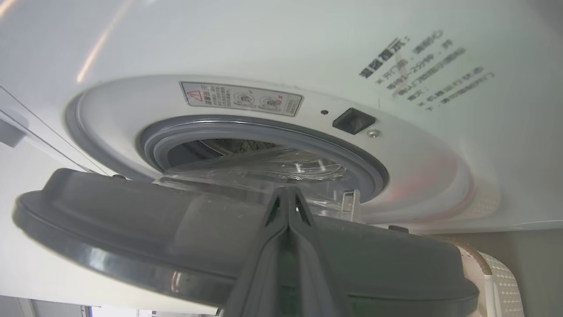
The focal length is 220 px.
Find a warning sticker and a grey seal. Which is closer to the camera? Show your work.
Warning sticker: at (241, 98), depth: about 14.5 cm
Grey seal: at (246, 129), depth: about 17.8 cm
Compare the depths: 14.5 < 17.8
Closer to the camera: warning sticker
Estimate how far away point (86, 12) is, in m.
0.077
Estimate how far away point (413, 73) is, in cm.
8.4
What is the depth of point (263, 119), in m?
0.171
